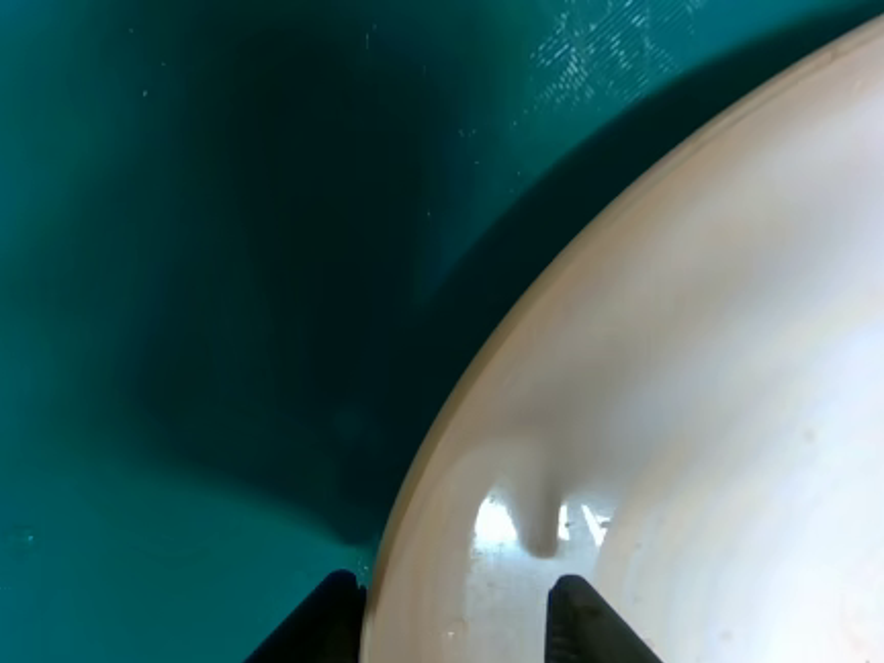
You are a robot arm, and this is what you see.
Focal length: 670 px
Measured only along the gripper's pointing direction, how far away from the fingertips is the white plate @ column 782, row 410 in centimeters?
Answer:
1.5cm
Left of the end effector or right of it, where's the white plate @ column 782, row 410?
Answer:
right
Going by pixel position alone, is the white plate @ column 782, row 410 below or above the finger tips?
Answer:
above
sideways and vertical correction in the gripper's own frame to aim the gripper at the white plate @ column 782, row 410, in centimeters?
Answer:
right: 4.9cm / up: 2.4cm
